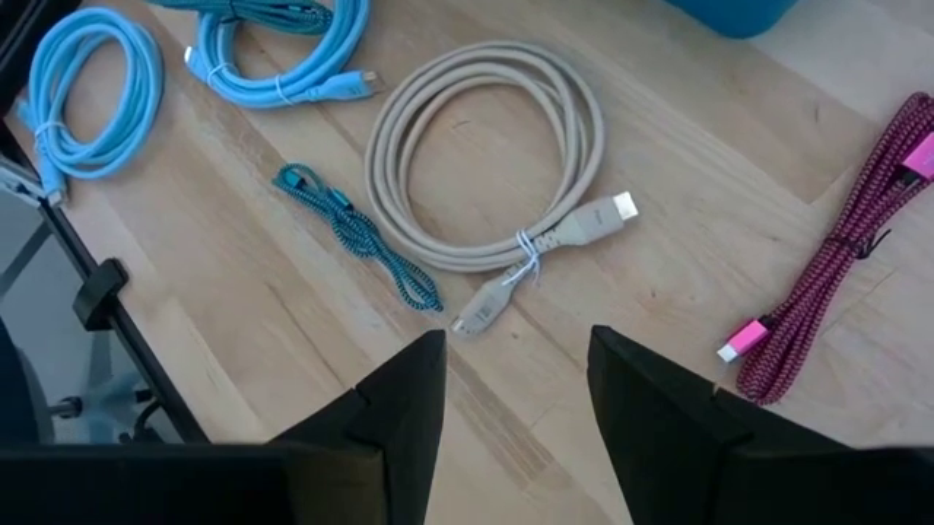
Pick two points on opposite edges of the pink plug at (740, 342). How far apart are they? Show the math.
Real span ≈ 2.5 cm
Opposite edges: (722, 357), (763, 324)
Apparent span = √((763 − 722)² + (357 − 324)²) = 53 px
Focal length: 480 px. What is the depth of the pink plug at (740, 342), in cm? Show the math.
Depth = focal length × real span ÷ apparent span = 480 × 2.5 ÷ 53 = 22.6 cm
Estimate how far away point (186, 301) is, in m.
0.362
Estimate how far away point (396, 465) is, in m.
0.063
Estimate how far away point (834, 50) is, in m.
0.240
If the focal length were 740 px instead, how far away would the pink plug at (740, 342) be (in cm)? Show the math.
Depth = focal length × real span ÷ apparent span = 740 × 2.5 ÷ 53 = 34.9 cm
